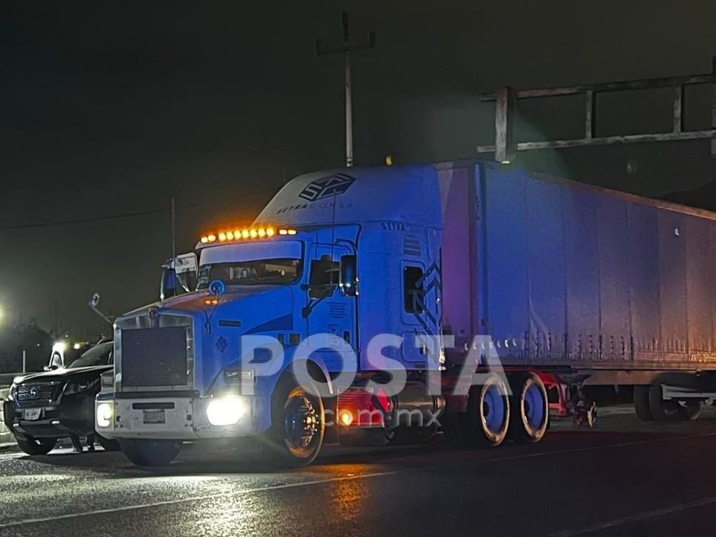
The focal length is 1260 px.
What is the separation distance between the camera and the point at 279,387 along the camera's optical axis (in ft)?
51.9

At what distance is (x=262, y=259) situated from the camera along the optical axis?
16793mm

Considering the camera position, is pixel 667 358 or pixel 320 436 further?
pixel 667 358

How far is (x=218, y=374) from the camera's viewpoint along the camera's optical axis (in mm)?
15501

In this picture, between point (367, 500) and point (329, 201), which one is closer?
point (367, 500)

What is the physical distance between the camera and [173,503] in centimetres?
1183

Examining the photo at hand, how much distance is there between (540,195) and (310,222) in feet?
13.9

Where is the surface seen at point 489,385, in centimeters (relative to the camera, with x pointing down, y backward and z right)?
(177, -1903, 199)

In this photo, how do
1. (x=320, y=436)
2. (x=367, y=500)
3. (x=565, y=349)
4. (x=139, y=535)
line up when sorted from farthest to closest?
(x=565, y=349)
(x=320, y=436)
(x=367, y=500)
(x=139, y=535)

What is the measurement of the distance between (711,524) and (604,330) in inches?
442

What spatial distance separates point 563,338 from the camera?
2021 cm

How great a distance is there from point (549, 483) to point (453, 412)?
215 inches

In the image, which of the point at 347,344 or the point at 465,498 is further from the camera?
the point at 347,344

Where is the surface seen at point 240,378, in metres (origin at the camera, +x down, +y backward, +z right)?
(1.35, -15.47, -1.43)

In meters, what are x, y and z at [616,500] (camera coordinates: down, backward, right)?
(2.16, -11.68, 2.41)

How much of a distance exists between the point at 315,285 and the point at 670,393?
11.7m

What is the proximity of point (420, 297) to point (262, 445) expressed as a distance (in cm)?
365

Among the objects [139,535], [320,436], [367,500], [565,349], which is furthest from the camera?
[565,349]

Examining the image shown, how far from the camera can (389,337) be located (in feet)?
57.6

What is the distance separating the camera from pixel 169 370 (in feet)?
51.6

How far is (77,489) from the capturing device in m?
13.5

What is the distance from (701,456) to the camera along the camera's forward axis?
53.6ft

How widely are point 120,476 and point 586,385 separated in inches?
370
